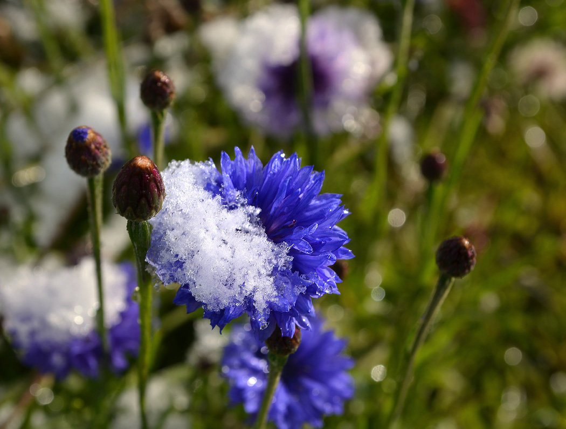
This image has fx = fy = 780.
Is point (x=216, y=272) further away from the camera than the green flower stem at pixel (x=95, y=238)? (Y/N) N
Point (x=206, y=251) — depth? 13.8 centimeters
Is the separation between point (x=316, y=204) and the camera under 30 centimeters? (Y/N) Y
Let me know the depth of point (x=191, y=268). 13.7 centimeters
